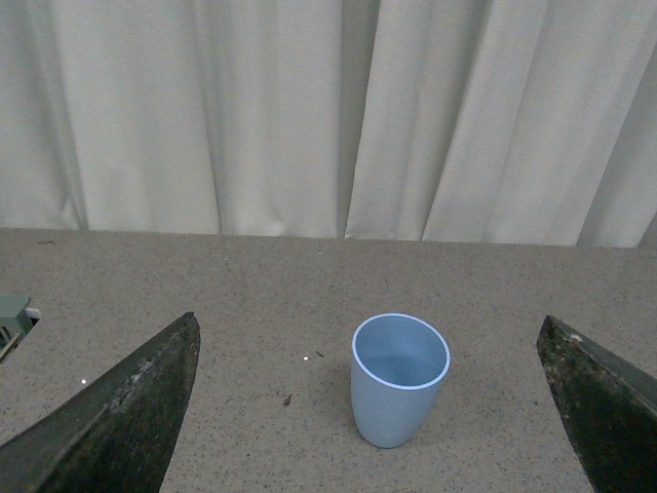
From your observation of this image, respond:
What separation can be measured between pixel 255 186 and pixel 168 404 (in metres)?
0.566

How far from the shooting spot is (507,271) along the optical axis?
2.021 feet

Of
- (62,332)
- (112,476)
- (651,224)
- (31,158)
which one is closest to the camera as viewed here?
(112,476)

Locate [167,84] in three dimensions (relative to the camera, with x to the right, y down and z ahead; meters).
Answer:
(-0.209, -0.219, 0.530)

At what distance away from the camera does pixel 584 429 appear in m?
0.082

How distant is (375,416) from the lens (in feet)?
1.080

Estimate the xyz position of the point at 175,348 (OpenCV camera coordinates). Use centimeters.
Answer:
(-3.2, 2.0, 8.5)

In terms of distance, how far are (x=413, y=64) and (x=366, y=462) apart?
46.2 cm

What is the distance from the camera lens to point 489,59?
511mm

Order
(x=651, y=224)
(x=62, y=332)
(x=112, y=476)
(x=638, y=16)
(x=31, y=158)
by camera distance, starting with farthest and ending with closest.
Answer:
(x=651, y=224)
(x=31, y=158)
(x=638, y=16)
(x=62, y=332)
(x=112, y=476)

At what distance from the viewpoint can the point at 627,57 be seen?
0.523 metres

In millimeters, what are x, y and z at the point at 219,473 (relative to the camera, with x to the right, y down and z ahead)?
(-90, 182, 335)

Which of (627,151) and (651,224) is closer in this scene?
(627,151)

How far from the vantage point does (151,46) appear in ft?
1.657

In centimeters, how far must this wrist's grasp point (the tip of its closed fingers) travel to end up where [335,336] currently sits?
38.3

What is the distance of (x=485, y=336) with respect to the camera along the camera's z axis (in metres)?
0.495

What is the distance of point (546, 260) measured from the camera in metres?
0.648

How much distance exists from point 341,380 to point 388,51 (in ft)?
1.299

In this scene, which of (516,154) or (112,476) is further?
(516,154)

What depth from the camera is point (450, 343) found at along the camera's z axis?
0.481 metres

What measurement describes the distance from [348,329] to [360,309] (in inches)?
1.63

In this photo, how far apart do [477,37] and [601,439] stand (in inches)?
21.85

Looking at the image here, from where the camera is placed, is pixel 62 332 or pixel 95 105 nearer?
pixel 62 332

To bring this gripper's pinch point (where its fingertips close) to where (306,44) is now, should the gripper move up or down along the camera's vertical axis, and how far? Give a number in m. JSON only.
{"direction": "up", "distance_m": 0.279}

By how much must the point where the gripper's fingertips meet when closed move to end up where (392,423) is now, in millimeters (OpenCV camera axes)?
(41, 119, 226)

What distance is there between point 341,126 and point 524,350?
14.87 inches

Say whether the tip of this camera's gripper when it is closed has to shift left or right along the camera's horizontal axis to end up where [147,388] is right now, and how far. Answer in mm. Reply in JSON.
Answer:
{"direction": "left", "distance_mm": 44}
